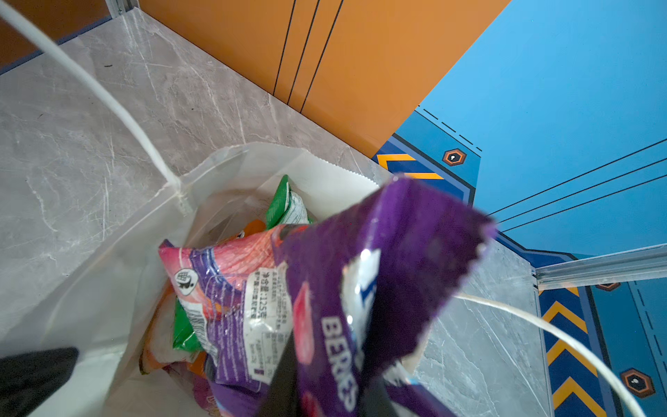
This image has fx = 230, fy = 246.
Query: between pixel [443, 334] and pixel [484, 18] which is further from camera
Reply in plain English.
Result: Pixel [443, 334] is more distant.
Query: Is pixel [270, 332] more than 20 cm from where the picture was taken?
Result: no
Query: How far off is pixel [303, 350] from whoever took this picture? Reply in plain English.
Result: 6.2 cm or so.
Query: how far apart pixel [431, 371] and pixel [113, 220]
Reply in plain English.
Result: Looks like 55.4 cm.
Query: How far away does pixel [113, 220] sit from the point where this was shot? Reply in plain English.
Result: I'd estimate 32.7 cm.
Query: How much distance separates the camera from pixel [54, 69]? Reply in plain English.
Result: Close to 37.6 cm.
